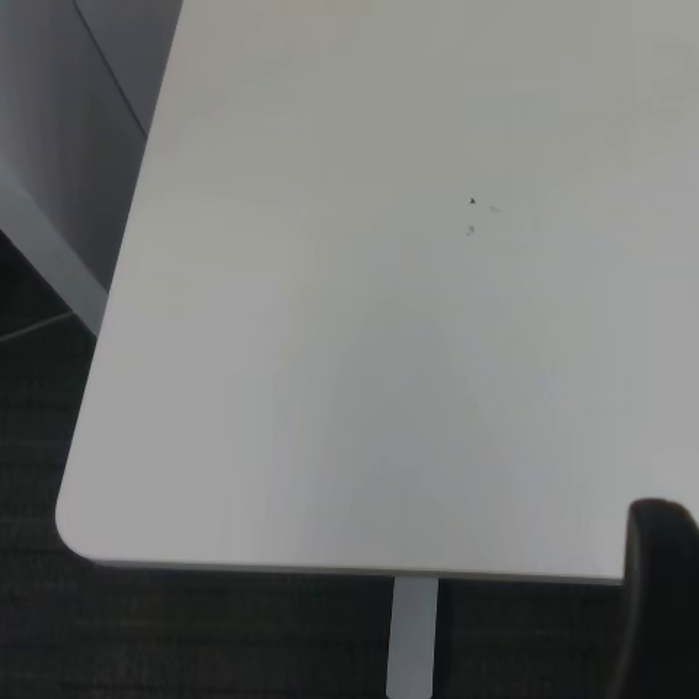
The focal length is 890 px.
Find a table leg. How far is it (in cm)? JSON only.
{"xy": [402, 677], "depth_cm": 126.9}
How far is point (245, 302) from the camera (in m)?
0.543
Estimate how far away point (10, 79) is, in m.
0.713
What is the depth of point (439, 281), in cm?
54.4
